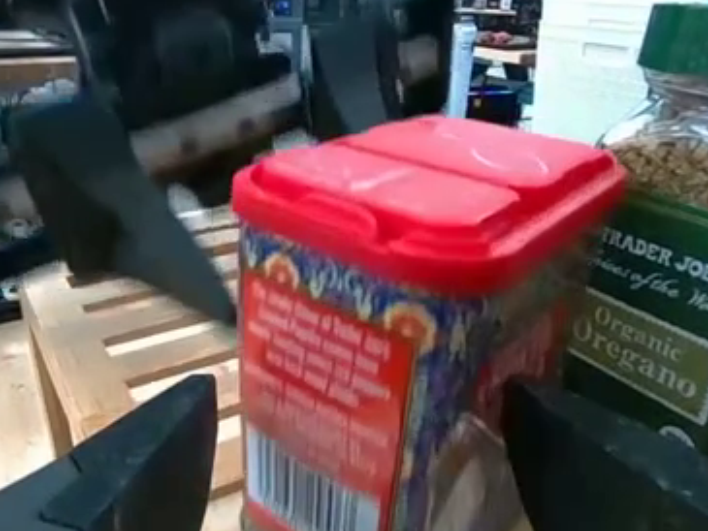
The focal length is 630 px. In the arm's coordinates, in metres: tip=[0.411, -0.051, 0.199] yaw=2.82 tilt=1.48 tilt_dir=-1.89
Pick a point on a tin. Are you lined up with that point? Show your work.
Tin: at (414, 336)
Where the gripper would land if lowered straight down: (364, 403)
Error right in the picture ≈ 0.004 m
Error up in the picture ≈ -0.018 m, ignoring height (the point only appears above the landing spot because of the viewpoint)
Picture right, in the arm's axes = (cos(yaw), sin(yaw)) = (cos(2.82), sin(2.82)) = (-0.949, 0.316)
Picture up, in the arm's axes = (-sin(yaw), cos(yaw)) = (-0.316, -0.949)
Move = error right × picture right + error up × picture up = 0.004 × (-0.949, 0.316) + (-0.018) × (-0.316, -0.949) = (0.002, 0.018) m
New position = tip + move = (0.411, -0.051) + (0.002, 0.018) = (0.413, -0.033) m
Length of the move = √(0.002² + 0.018²) = 0.018 m
Lined up (within 0.02 m)? 0.018 < 0.02, so yes
